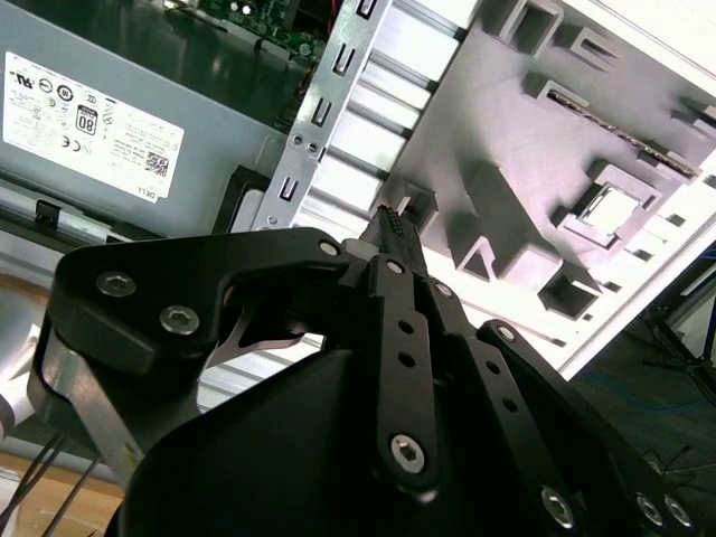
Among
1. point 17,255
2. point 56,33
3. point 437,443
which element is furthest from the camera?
point 17,255

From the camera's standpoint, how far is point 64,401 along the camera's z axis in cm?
8.3

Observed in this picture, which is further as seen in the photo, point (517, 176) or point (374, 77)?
point (517, 176)

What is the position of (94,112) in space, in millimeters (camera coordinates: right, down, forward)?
(-118, -69, 198)

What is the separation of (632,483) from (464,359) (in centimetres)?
3.8

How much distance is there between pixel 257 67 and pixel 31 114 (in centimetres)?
12.8

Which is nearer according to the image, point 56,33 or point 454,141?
point 56,33

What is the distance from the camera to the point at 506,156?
356 mm

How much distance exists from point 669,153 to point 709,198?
0.296ft

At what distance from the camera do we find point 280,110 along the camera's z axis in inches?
8.78

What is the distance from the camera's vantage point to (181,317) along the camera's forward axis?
0.08m

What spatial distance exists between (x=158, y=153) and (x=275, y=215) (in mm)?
62

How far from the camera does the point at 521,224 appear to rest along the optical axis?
265 millimetres

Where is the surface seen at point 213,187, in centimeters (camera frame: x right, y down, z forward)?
(-6.9, -3.7, 21.4)

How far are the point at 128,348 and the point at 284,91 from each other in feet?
0.72

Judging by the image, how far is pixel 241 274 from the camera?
94 mm

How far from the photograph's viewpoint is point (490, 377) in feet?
0.30

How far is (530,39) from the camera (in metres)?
0.29

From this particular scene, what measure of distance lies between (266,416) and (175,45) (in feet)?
0.75

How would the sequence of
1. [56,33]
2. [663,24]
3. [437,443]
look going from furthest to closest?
[663,24] → [56,33] → [437,443]

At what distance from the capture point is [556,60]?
0.32m

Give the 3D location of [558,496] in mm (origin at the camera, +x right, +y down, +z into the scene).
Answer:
(32, 36, 69)

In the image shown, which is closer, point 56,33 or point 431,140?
point 56,33
